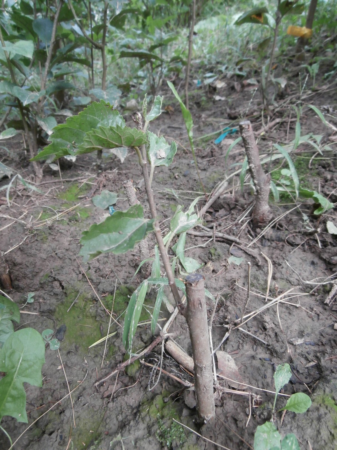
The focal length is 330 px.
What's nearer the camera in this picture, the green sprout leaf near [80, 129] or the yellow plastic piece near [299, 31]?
the green sprout leaf

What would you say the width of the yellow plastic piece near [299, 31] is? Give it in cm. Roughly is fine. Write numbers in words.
three centimetres

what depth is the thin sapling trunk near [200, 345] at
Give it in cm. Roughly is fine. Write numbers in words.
twenty-eight centimetres

